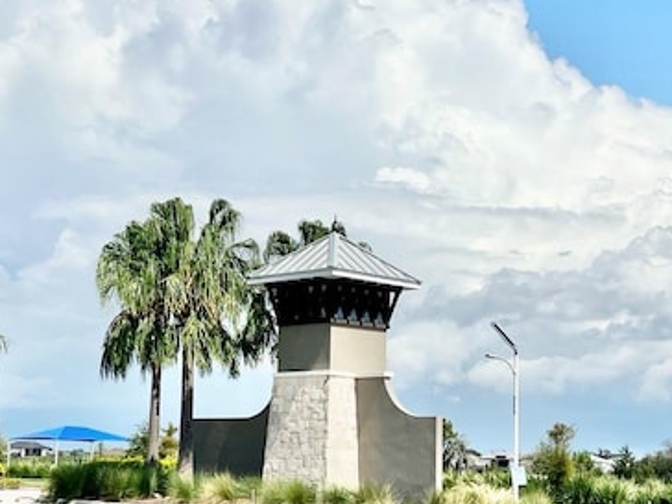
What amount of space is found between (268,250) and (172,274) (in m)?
6.31

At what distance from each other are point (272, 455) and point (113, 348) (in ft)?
33.0

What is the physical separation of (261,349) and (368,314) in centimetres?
1182

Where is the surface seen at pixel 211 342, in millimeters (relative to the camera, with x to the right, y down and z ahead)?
(-4292, 3119, 46862)

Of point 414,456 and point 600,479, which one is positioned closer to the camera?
point 414,456

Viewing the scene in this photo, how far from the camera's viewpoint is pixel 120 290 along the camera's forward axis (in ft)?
155

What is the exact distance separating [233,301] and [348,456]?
10017 millimetres

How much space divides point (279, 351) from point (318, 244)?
11.4 feet

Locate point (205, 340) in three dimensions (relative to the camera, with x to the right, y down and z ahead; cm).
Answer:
(-448, 306, 4688)

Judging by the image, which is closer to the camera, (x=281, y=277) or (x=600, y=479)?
(x=281, y=277)

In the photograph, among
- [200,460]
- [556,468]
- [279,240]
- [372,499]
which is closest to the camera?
[372,499]

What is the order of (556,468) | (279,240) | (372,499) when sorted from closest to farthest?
(372,499) → (279,240) → (556,468)

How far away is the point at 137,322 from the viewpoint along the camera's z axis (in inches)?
1893

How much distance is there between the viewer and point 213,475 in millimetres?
42647

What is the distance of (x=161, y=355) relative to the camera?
154ft

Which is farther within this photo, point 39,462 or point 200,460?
point 39,462

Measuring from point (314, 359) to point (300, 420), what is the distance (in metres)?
1.84

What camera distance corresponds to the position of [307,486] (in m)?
37.9

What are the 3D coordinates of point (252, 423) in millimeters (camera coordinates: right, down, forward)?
(-2607, 5332, 42268)

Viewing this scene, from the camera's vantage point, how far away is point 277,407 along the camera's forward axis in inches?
1605

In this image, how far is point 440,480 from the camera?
37.4m

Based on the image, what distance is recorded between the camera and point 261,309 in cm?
5196

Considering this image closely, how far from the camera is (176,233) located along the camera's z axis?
49044 millimetres
